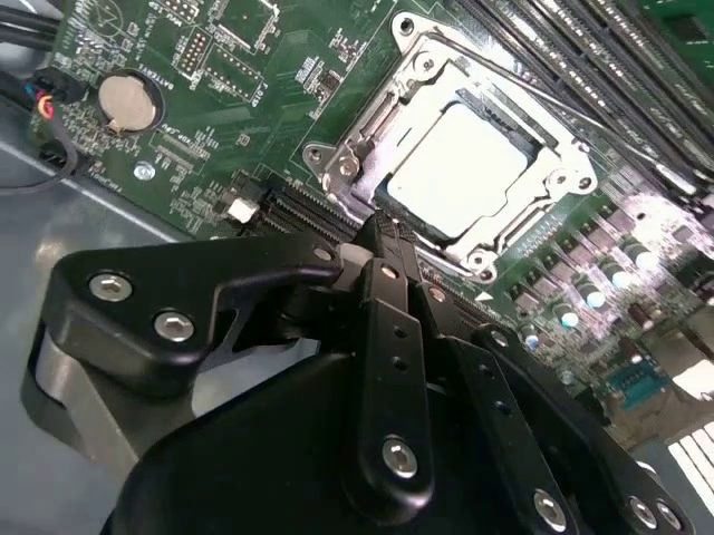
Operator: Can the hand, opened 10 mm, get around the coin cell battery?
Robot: No
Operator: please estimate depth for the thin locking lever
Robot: Around 158 mm
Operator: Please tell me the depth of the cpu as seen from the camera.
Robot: Around 168 mm
